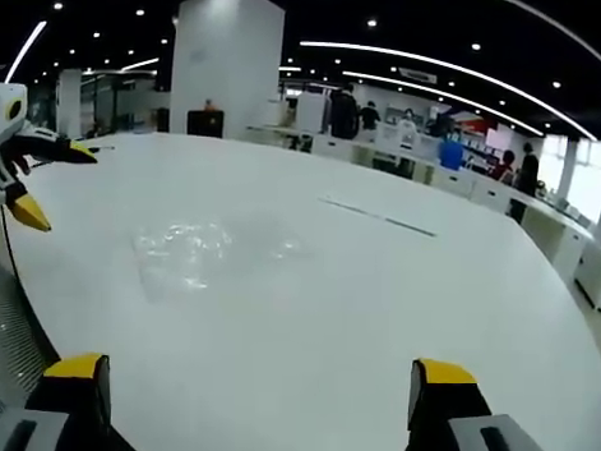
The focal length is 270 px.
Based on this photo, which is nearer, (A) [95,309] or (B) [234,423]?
(B) [234,423]

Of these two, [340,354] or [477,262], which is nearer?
[340,354]

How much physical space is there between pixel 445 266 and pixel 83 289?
0.546 metres

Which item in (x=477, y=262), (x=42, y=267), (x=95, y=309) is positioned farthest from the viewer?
(x=477, y=262)

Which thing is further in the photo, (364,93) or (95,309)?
(364,93)

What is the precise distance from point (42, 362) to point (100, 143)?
1449mm

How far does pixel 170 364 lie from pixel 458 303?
36.9 centimetres

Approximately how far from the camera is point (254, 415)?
0.529ft

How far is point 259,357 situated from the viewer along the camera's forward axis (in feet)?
0.705

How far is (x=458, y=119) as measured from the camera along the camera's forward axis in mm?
4965

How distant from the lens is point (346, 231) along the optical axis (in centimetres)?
49.5

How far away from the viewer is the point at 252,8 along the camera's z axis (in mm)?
2154

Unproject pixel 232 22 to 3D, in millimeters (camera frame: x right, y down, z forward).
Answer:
(-574, -2023, 2059)

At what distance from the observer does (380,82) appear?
496.3 cm

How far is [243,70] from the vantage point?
7.934ft

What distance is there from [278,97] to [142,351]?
3203mm

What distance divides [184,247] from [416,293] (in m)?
0.334

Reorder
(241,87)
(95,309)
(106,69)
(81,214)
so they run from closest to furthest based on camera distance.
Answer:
1. (95,309)
2. (81,214)
3. (241,87)
4. (106,69)

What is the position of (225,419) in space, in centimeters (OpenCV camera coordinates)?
(-4.8, 14.0, 15.2)

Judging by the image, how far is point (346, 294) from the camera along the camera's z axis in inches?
12.65

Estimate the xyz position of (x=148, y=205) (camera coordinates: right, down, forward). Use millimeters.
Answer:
(-298, -42, 473)

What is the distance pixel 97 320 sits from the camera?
199 mm

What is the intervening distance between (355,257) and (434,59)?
4591 millimetres
